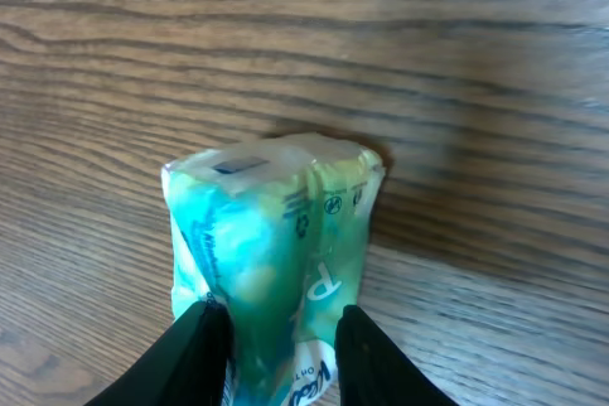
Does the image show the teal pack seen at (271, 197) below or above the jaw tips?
above
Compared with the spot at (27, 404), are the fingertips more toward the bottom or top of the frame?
top
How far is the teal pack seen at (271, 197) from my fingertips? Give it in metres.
~0.035 metres
